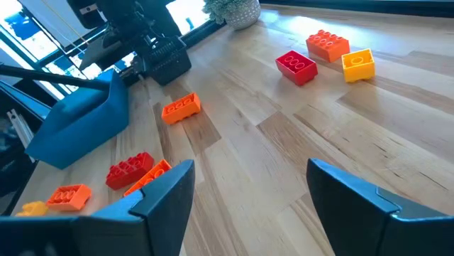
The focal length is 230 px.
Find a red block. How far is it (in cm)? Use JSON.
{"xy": [296, 66], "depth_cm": 32.3}
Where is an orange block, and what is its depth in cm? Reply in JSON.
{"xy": [185, 107], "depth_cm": 37.8}
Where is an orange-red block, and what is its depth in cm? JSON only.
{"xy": [68, 199], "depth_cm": 33.0}
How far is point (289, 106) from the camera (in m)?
0.301
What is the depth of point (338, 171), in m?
0.089
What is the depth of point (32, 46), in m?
2.881
